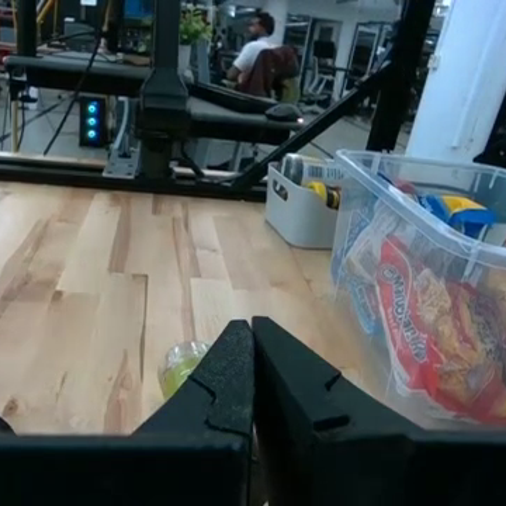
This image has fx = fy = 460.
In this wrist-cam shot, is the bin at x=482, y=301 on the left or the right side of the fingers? right
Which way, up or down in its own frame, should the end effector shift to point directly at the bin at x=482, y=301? down
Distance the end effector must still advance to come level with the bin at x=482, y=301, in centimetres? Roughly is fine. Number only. 15
